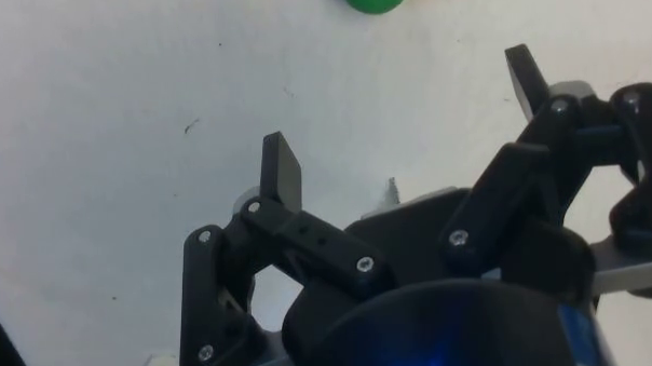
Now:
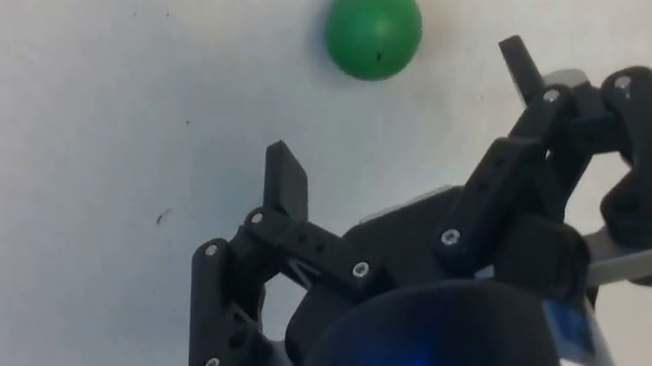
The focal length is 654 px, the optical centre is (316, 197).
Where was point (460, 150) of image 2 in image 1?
[439, 84]
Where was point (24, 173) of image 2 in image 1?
[82, 78]
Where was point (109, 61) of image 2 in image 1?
out of view
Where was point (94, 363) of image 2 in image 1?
[118, 257]
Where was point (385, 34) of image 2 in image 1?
out of view
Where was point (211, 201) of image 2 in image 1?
[232, 115]
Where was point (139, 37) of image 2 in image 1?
out of view
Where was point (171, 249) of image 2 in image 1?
[195, 156]
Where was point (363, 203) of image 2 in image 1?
[357, 125]
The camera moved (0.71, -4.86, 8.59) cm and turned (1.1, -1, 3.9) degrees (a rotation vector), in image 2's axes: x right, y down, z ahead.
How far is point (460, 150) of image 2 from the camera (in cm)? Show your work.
In image 1: (439, 84)
Lens distortion: small
Without the rotation = (439, 84) rotated by (-1.1, 1, -3.9) degrees = (443, 88)
Parallax in y = 88 - 150 = -62 px
Pixels from centre = 88 - 197 = -109 px
Depth = (focal length * move down - pixels from centre * move ahead) / parallax = (654 * (-4.86) - (-109) * 8.59) / (-62) = (-3178.44 - (-936.31)) / (-62) = -2242.13 / (-62) = 36.2 cm
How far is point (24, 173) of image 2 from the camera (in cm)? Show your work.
In image 1: (82, 78)
Lens distortion: small
Without the rotation = (82, 78) rotated by (-1.1, 1, -3.9) degrees = (88, 107)
Parallax in y = 107 - 173 = -66 px
Pixels from centre = 107 - 197 = -90 px
Depth = (focal length * move down - pixels from centre * move ahead) / parallax = (654 * (-4.86) - (-90) * 8.59) / (-66) = (-3178.44 - (-773.1)) / (-66) = -2405.34 / (-66) = 36.4 cm
